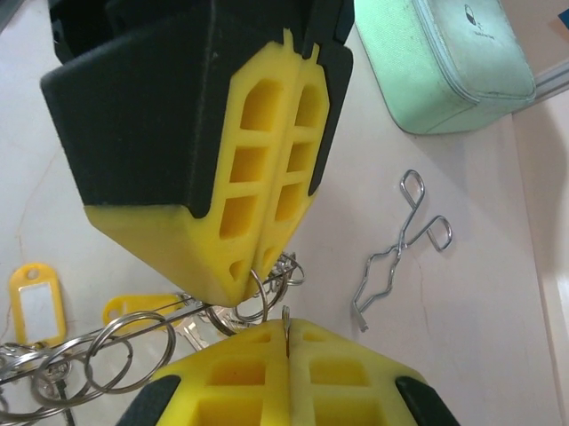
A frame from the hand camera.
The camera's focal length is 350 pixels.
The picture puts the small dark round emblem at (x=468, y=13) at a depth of 447 mm.
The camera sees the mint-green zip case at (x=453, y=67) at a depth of 368 mm.
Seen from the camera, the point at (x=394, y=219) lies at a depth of 383 mm.
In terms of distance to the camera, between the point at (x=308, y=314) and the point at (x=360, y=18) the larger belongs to the point at (x=360, y=18).
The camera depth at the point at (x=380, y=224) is 367 mm.
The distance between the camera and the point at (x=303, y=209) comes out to 100 mm.
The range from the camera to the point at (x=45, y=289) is 192 mm.
